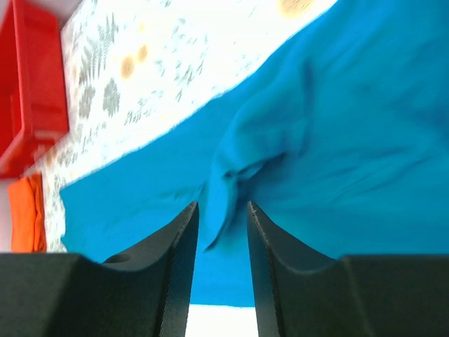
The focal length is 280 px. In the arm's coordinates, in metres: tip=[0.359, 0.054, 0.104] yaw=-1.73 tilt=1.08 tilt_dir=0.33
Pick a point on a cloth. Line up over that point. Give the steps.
Cloth: at (331, 137)
Where the gripper would land: (297, 198)
Offset right in the image ≈ 0.027 m
Offset up in the image ≈ 0.045 m
Image right, in the arm's axes = (cos(yaw), sin(yaw)) = (cos(-1.73), sin(-1.73)) = (-0.159, -0.987)
Image up, in the arm's axes = (-sin(yaw), cos(yaw)) = (0.987, -0.159)
Move = offset right × image right + offset up × image up = 0.027 × (-0.159, -0.987) + 0.045 × (0.987, -0.159) = (0.040, -0.034) m
Target = tip + move = (0.359, 0.054) + (0.040, -0.034) = (0.399, 0.020) m
Distance to move = √(0.040² + (-0.034)²) = 0.052 m
Already lined up (within 0.02 m)? 0.052 ≥ 0.02, so no
